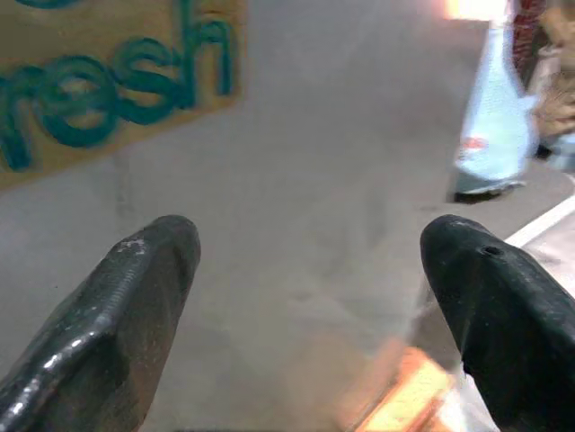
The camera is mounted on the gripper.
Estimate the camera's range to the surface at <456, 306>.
approx. 3.4 inches
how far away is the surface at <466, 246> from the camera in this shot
approx. 3.2 inches
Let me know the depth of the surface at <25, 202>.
approx. 5.1 inches
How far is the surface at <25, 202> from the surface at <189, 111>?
approx. 2.7 inches
